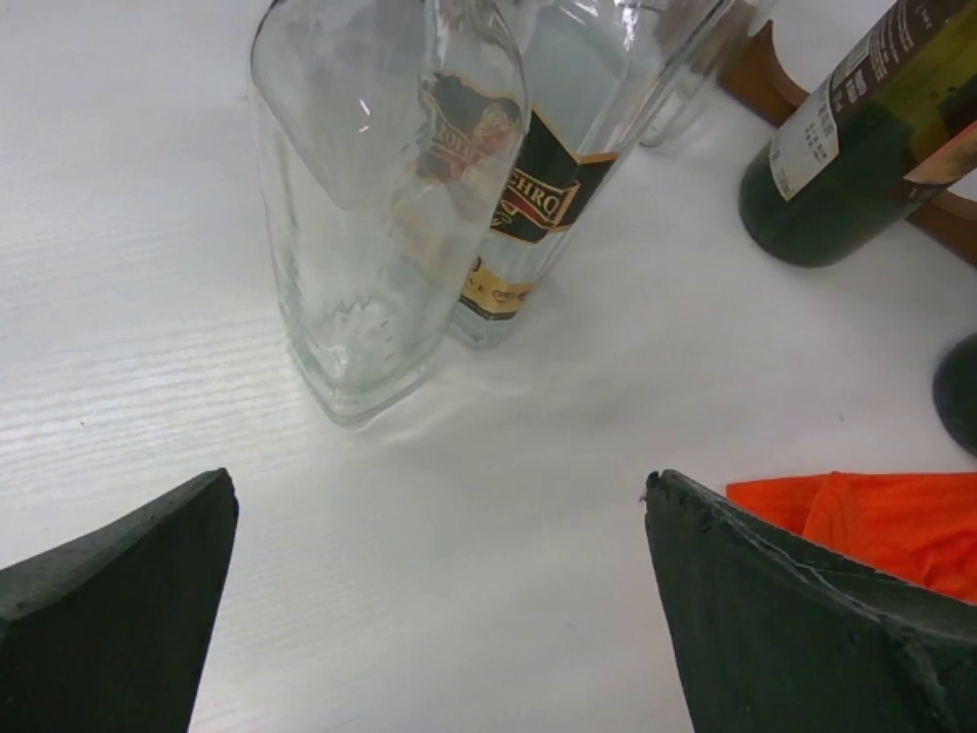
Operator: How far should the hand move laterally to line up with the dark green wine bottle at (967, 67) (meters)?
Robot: 0.192 m right
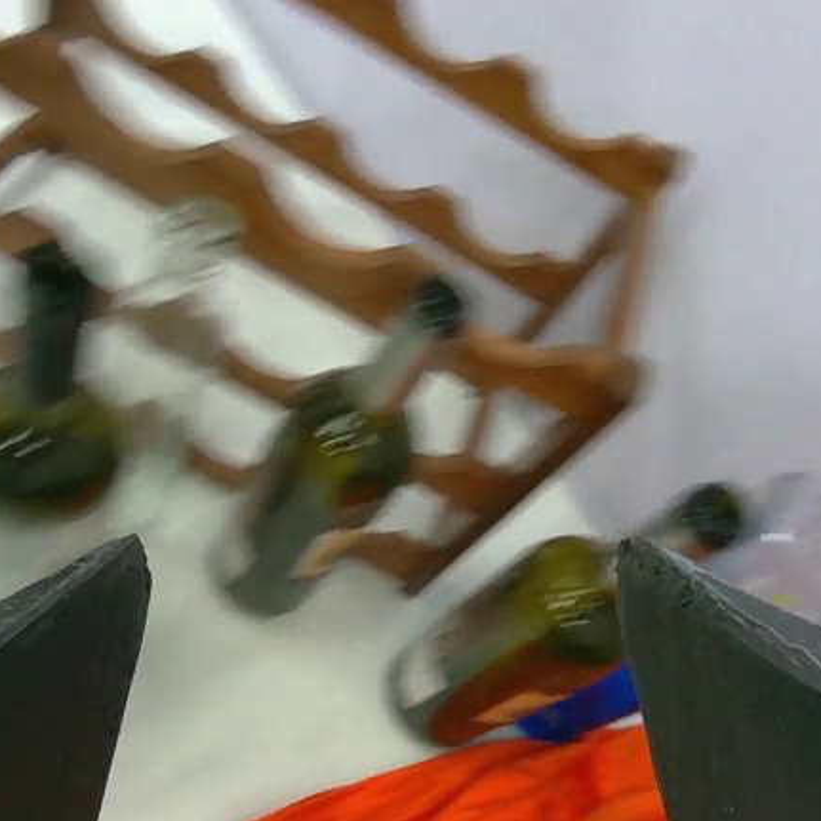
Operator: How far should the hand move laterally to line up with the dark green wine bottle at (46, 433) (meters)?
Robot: 0.132 m left
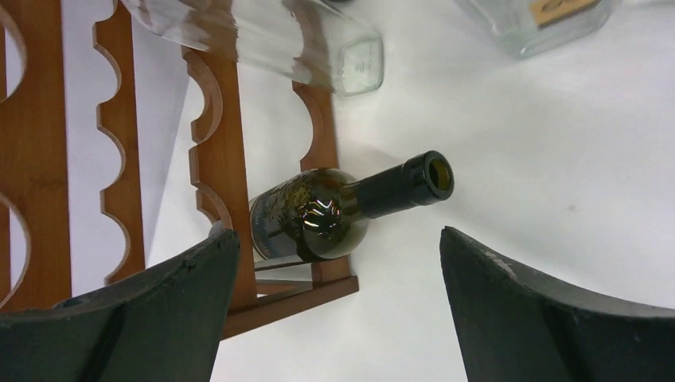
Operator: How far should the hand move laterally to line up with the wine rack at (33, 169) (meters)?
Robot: 0.149 m left
